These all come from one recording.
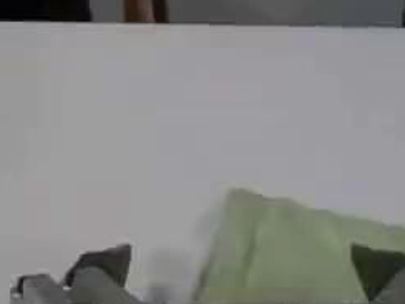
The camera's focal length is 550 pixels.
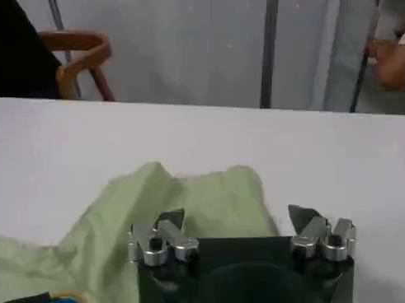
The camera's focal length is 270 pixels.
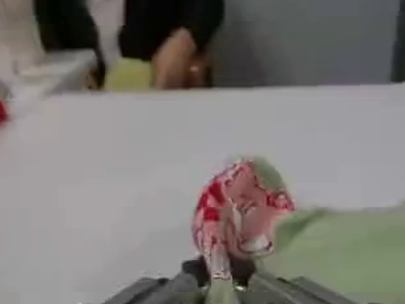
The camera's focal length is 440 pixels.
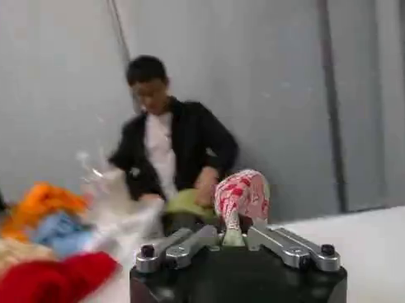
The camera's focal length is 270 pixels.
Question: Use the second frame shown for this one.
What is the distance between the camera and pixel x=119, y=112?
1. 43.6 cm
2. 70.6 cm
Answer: 1

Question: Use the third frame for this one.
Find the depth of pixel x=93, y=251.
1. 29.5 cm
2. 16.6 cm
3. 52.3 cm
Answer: 1

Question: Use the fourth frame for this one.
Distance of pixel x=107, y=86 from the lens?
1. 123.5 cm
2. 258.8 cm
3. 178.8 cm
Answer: 3

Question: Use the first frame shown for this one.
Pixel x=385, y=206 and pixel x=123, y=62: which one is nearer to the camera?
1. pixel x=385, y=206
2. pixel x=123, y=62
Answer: 1

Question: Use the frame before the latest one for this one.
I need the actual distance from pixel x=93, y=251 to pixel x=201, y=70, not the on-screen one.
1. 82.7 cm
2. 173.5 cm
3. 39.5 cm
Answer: 1

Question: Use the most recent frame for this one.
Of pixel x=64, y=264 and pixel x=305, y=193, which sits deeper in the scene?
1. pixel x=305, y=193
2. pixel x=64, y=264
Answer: 1

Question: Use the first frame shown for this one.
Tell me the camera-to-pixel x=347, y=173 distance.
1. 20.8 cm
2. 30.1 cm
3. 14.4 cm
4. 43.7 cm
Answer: 2

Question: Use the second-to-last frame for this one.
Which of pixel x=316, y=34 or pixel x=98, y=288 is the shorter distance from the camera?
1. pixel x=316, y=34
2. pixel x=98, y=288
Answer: 2

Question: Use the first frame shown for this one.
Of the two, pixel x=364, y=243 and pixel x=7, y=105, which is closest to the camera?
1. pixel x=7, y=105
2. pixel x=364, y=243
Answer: 2

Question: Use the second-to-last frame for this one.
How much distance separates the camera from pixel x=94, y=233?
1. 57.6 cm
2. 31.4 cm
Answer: 2

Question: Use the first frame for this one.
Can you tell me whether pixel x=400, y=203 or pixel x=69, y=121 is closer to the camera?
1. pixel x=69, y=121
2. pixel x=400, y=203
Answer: 2

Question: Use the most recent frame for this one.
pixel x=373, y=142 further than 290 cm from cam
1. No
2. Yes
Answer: 1

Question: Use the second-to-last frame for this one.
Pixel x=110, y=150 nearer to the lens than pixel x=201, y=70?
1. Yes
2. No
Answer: 1

